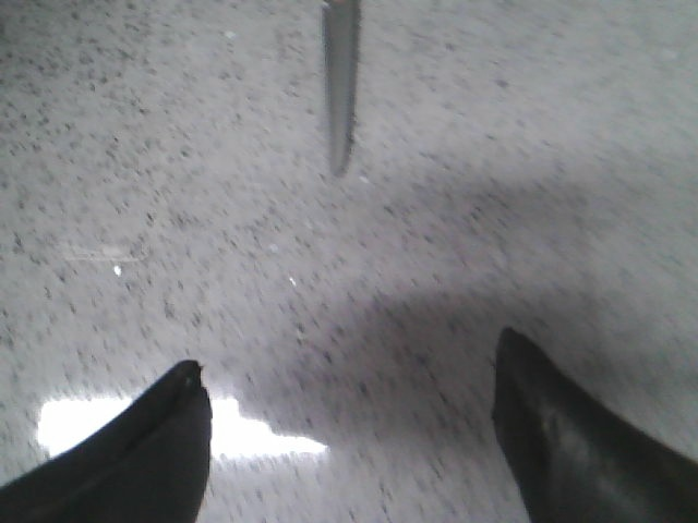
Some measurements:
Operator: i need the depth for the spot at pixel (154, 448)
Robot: About 8.7 cm.
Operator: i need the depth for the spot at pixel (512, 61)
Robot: About 23.3 cm.
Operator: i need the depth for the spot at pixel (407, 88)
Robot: About 23.1 cm.
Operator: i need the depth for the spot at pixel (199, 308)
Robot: About 21.8 cm.
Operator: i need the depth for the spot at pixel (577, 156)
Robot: About 22.6 cm.
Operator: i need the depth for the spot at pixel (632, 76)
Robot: About 23.2 cm.
